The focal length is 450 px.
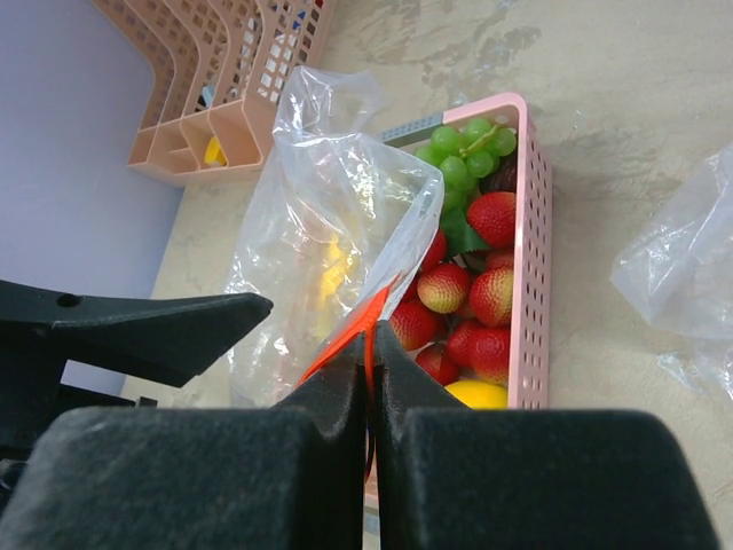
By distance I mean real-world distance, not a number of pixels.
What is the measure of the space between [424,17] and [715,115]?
1.071ft

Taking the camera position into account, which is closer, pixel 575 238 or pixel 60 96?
pixel 575 238

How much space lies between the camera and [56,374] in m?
0.184

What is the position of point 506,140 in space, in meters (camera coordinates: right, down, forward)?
(0.091, -0.097, 0.308)

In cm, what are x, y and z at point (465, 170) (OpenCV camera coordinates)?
(6.3, -7.7, 31.2)

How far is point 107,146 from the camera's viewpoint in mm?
723

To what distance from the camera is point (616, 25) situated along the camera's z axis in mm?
357

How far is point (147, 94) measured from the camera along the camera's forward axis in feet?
2.495

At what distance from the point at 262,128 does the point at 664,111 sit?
42.6cm

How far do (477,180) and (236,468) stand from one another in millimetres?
314

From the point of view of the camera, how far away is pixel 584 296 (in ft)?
1.053

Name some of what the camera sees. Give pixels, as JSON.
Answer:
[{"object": "yellow banana", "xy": [331, 269]}]

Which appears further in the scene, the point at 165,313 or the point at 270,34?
the point at 270,34

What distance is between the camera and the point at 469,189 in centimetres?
32.1

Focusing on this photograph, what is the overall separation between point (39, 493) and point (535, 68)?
1.471ft

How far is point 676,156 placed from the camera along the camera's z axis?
30.6cm

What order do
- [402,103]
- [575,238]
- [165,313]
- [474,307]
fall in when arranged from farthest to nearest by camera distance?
[402,103] > [575,238] > [474,307] > [165,313]

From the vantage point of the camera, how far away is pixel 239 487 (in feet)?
0.102
